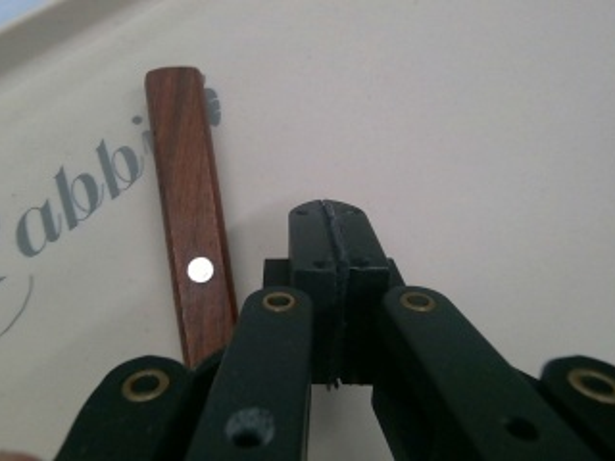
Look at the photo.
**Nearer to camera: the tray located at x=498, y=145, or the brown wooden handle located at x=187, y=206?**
the brown wooden handle

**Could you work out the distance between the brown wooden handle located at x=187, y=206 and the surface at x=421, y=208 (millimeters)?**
approx. 68 millimeters

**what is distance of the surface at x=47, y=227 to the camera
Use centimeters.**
approx. 10.3 centimeters

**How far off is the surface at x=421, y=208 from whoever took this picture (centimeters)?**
approx. 12.7 centimeters

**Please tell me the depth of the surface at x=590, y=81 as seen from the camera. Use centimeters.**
approx. 16.0 centimeters

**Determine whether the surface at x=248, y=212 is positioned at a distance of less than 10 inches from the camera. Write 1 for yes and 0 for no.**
1

